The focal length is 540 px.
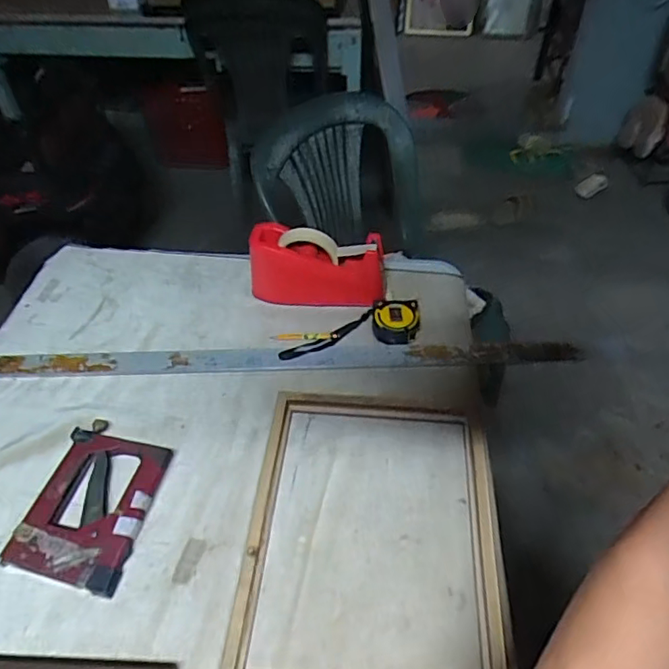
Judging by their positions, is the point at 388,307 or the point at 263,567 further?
the point at 388,307

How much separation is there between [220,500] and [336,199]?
0.92 meters

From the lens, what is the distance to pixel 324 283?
82.0 centimetres

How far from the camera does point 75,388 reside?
73.7 cm

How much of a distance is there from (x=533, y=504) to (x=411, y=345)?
71.8cm

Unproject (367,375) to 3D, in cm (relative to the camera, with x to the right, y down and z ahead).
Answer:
(4.5, 5.7, 74.8)

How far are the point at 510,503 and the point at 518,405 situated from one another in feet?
0.85

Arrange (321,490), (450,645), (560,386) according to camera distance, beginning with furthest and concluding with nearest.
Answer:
1. (560,386)
2. (321,490)
3. (450,645)

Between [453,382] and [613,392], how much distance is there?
41.23 inches

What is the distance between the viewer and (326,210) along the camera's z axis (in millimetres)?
1377

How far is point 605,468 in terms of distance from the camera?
1.36m

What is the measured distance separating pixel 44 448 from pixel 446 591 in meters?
0.50

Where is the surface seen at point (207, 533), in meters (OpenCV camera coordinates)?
(-0.143, 0.223, 0.604)

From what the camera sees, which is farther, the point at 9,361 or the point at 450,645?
the point at 9,361

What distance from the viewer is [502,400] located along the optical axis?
137.9 centimetres

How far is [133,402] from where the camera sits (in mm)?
725

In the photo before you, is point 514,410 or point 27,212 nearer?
point 514,410

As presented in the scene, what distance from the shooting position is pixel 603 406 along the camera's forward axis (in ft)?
5.05

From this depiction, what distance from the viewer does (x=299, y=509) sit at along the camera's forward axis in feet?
2.02

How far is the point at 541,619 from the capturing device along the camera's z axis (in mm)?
1120

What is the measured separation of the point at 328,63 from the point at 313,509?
1601 mm

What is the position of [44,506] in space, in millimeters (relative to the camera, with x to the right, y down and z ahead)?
(-323, 192, 600)

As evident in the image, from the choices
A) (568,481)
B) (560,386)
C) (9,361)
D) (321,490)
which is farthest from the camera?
(560,386)
